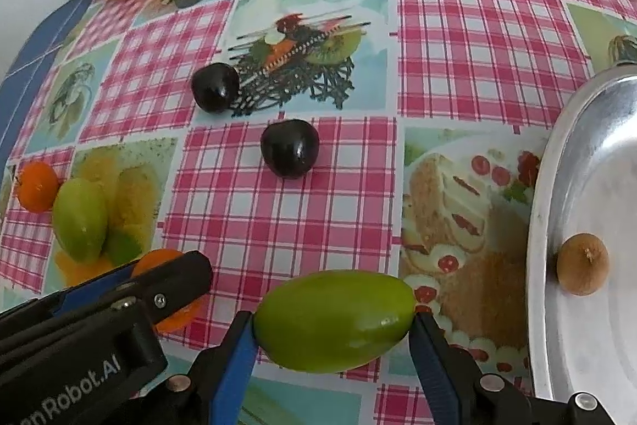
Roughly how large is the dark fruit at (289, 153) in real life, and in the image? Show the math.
Actual span: about 2.7 cm
Edge pixels: (289, 120), (289, 178)
Apparent span = 178 - 120 = 58 px
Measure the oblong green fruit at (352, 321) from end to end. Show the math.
Actual span: about 5.4 cm
Edge pixels: (253, 321), (411, 321)
Apparent span = 411 - 253 = 158 px
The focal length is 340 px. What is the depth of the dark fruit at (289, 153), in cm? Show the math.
Depth = focal length * actual span / apparent span = 340 * 2.7 / 58 = 15.8 cm
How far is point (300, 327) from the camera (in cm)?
10.6
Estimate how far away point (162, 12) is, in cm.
23.5
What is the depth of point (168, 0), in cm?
24.0
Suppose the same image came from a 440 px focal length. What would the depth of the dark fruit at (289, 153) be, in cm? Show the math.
Depth = focal length * actual span / apparent span = 440 * 2.7 / 58 = 20.5 cm
